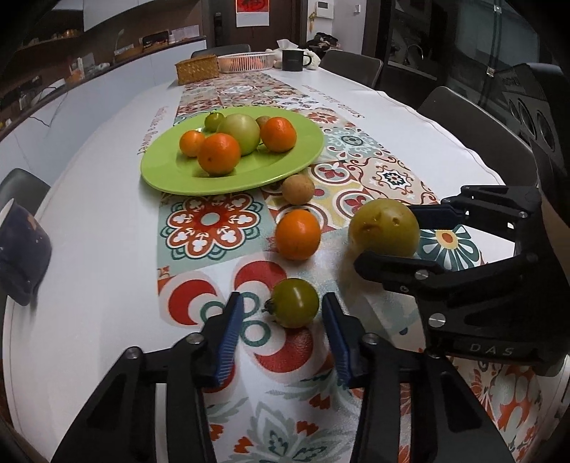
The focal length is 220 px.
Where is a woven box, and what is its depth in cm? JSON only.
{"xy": [197, 69], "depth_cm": 56.8}
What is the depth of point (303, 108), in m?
0.348
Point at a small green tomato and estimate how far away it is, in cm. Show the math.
Position in the image: (294, 303)
Opposite edges: (282, 326), (306, 280)
Span in pixels = √((306 - 282)² + (326 - 280)²) = 52 px
Physical span ≈ 2.8 cm
Depth = focal length · physical span / span in pixels = 220 · 2.8 / 52 = 11.8 cm
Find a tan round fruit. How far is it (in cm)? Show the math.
Position in the image: (298, 190)
Opposite edges: (282, 197), (313, 183)
Span in pixels = √((313 - 282)² + (197 - 183)²) = 34 px
Physical span ≈ 2.8 cm
Depth = focal length · physical span / span in pixels = 220 · 2.8 / 34 = 18.1 cm
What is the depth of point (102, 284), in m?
0.134
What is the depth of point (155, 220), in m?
0.176
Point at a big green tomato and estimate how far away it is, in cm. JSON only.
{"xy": [240, 132], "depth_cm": 20.0}
